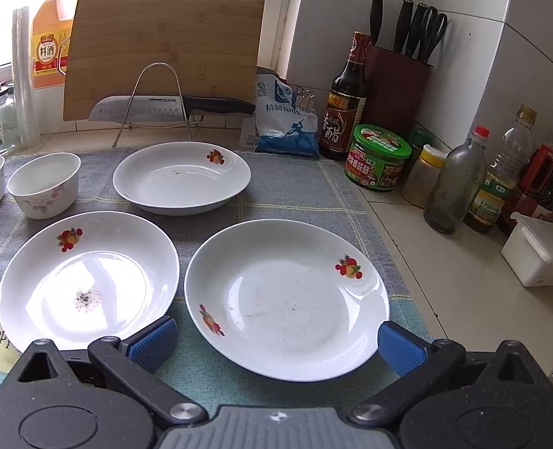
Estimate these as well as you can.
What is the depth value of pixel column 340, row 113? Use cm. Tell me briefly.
52.5 cm, roughly.
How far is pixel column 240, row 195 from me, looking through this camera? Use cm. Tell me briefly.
I'd estimate 42.9 cm.
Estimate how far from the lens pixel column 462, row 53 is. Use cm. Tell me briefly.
I'd say 41.2 cm.
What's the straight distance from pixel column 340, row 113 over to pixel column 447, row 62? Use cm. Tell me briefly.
Around 23.3 cm.
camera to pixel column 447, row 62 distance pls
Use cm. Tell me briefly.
Somewhere near 45.3 cm.
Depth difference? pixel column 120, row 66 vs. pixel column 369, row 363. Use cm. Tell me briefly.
About 20.9 cm further away.
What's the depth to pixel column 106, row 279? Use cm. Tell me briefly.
That's 26.9 cm.
